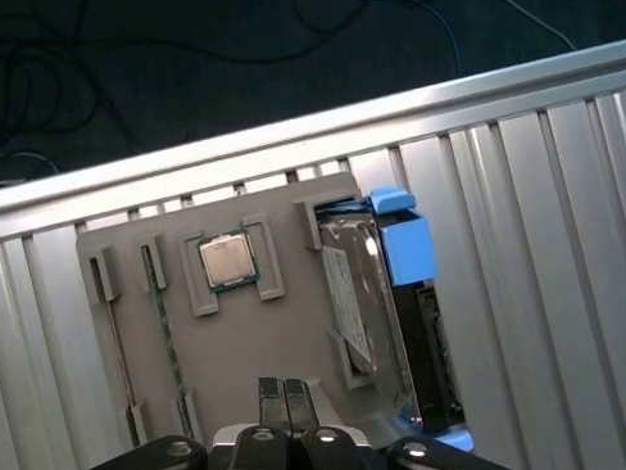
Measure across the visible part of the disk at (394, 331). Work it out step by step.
Real size ≈ 10.4 cm
Endpoints: (366, 199), (415, 426)
Size in the image = √((415 − 366)² + (426 − 199)²) = 232 px
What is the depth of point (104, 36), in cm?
120.7
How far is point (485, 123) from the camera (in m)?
0.385
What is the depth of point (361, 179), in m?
0.379
